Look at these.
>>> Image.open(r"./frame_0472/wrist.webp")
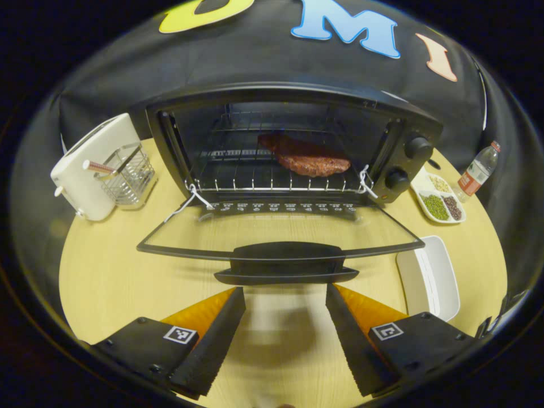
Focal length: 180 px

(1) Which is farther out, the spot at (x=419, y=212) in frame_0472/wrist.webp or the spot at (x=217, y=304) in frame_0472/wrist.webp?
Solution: The spot at (x=419, y=212) in frame_0472/wrist.webp
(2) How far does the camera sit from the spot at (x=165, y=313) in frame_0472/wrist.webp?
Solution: 0.171 m
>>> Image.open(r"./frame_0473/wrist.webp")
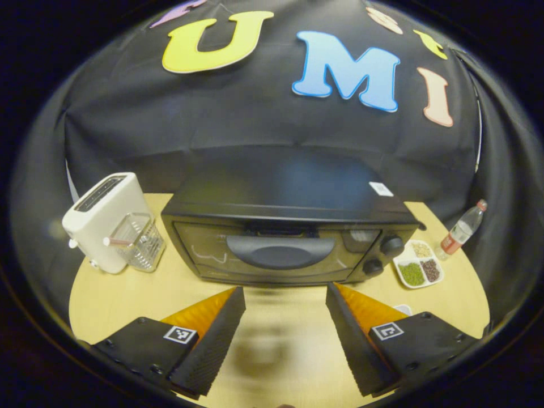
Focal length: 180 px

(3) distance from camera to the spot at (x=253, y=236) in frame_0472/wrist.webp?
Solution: 0.260 m
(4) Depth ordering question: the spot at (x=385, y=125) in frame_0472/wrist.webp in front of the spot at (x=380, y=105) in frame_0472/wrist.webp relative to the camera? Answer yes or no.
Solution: No
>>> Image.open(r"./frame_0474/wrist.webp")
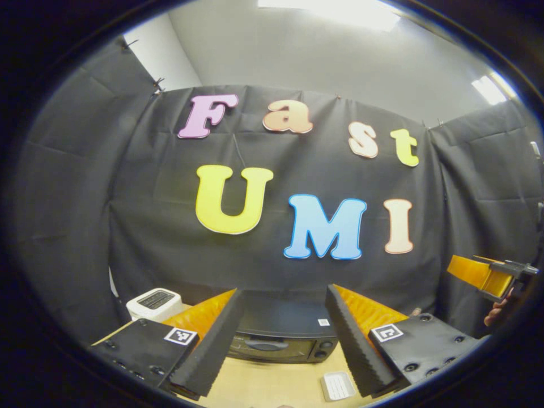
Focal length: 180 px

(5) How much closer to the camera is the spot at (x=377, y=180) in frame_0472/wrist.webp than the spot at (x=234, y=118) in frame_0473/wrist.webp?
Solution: 0.232 m
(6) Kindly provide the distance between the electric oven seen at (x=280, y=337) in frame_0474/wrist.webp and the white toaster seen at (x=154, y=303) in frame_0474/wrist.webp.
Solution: 0.415 m
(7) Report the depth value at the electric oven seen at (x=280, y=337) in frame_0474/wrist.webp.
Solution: 0.347 m
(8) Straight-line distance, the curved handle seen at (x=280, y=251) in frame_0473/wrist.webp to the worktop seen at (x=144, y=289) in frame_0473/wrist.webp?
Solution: 0.325 m
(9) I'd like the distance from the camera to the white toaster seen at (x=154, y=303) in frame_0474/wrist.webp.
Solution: 0.414 m
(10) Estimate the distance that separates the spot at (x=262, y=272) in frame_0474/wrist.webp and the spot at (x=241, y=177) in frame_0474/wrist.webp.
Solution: 0.495 m
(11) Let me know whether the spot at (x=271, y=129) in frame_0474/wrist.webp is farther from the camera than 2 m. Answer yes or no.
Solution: No
